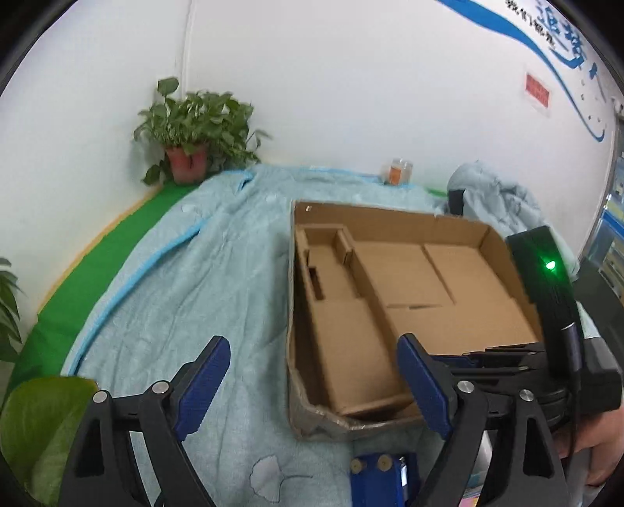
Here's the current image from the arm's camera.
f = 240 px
[request] Report the depth value at the small jar at x=397, y=171. Round it. Write numbers in words.
[reply] Eighty-four centimetres
[request] Is it the potted plant at x=187, y=155 or the light blue blanket at x=187, y=296 that's farther from the camera?
[reply] The potted plant
[request] Does the camera see the open cardboard box at x=390, y=220 at a greater distance than the folded cardboard insert at x=343, y=343?
[reply] Yes
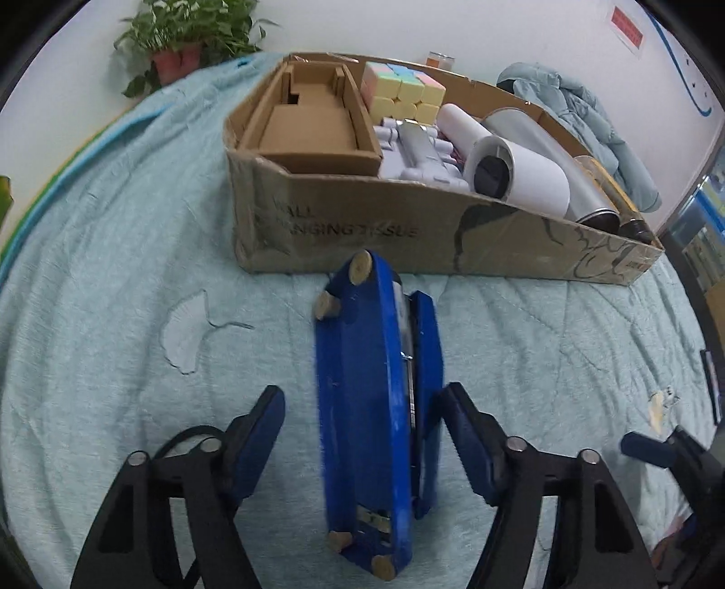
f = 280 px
[request] Report the depth value at the blue stapler at x=375, y=407. Round it. Write numbers in words.
[reply] Ten centimetres
[request] Is it the surface at x=475, y=464 or the surface at x=567, y=444 that's farther from the camera?
[reply] The surface at x=567, y=444
[request] Does the camera see the surface at x=445, y=148 at a greater distance than the surface at x=152, y=357?
[reply] Yes
